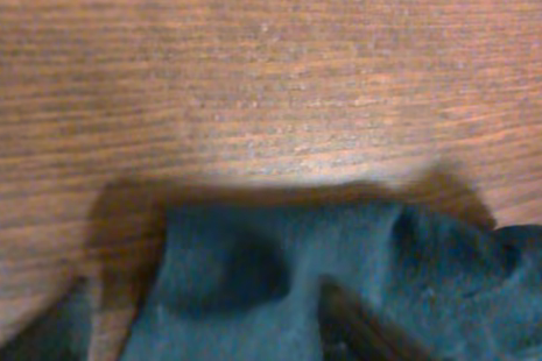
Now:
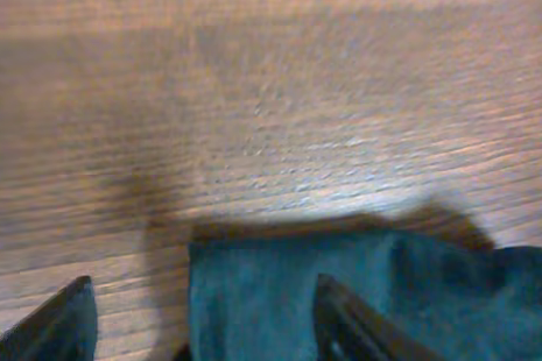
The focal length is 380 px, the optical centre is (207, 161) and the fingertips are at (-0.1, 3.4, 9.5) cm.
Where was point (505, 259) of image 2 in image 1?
[517, 238]
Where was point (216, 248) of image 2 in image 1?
[198, 216]
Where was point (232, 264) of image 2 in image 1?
[216, 235]
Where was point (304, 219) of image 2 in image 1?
[300, 186]
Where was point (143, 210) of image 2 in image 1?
[114, 166]
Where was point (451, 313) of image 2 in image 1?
[455, 294]
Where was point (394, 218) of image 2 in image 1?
[397, 190]
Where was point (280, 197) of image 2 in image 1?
[275, 159]
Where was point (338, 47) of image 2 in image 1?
out of view
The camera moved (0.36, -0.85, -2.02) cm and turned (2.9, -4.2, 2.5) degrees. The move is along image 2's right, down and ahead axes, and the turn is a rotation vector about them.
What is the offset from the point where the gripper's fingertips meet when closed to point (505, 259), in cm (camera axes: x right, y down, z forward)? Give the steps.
In image 1: (517, 238)
Lens distortion: small
With the camera's turn undone = (517, 238) rotated by (-2.9, 4.2, -2.5) degrees = (574, 249)
Disparity in x = 574 − 505 = 69 px
Pixels from centre = 574 − 207 = 367 px
Depth = (focal length × move right − pixels from centre × move ahead) ÷ disparity = (380 × 0.36 − 367 × (-2.02)) ÷ 69 = (136.8 − (-741.34)) ÷ 69 = 878.14 ÷ 69 = 12.7 cm
Right of the camera = (x − centre x) × depth ÷ focal length = (505 − 207) × 12.7 ÷ 380 = 10.0 cm
Down from the camera = (y − centre y) × depth ÷ focal length = (259 − 161) × 12.7 ÷ 380 = 3.3 cm
Offset = (right, down, depth) − fingertips = (10.0, 3.3, 12.7) − (-0.1, 3.4, 9.5) = (10.1, -0.1, 3.2) cm
Is that point where the fingertips would close? no
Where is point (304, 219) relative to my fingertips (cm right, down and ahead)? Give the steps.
In image 1: (300, 186)
Lens distortion: small
With the camera's turn undone = (300, 186) rotated by (-2.9, 4.2, -2.5) degrees = (332, 201)
Disparity in x = 332 − 304 = 28 px
Pixels from centre = 332 − 207 = 125 px
Depth = (focal length × move right − pixels from centre × move ahead) ÷ disparity = (380 × 0.36 − 125 × (-2.02)) ÷ 28 = (136.8 − (-252.5)) ÷ 28 = 389.3 ÷ 28 = 13.9 cm
Right of the camera = (x − centre x) × depth ÷ focal length = (304 − 207) × 13.9 ÷ 380 = 3.5 cm
Down from the camera = (y − centre y) × depth ÷ focal length = (219 − 161) × 13.9 ÷ 380 = 2.1 cm
Offset = (right, down, depth) − fingertips = (3.5, 2.1, 13.9) − (-0.1, 3.4, 9.5) = (3.6, -1.3, 4.4) cm
Is that point where the fingertips would close? no
